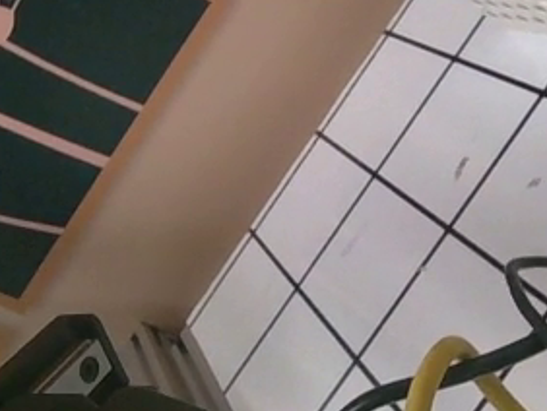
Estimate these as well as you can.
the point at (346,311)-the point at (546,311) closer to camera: point at (546,311)
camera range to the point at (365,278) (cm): 50.6
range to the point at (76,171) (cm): 66.4
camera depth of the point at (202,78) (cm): 67.3
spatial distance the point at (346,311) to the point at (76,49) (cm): 30.9
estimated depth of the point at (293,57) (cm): 69.4
